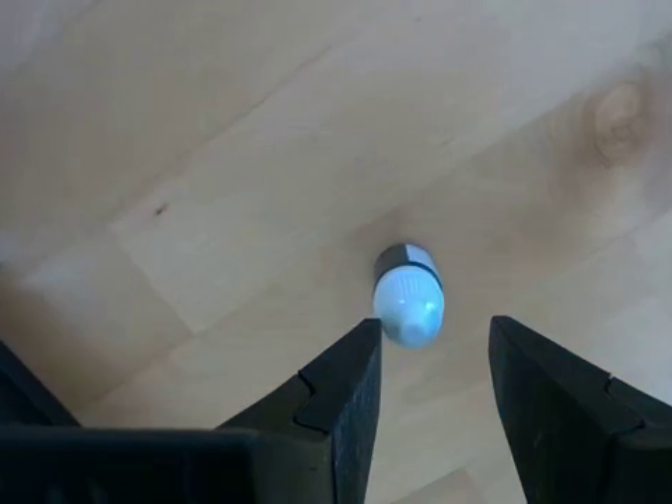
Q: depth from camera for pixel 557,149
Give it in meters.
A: 0.129 m
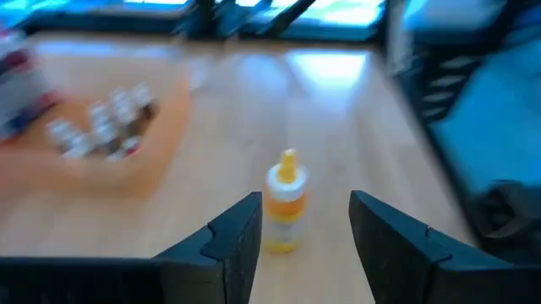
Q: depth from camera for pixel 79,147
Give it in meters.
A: 0.307 m
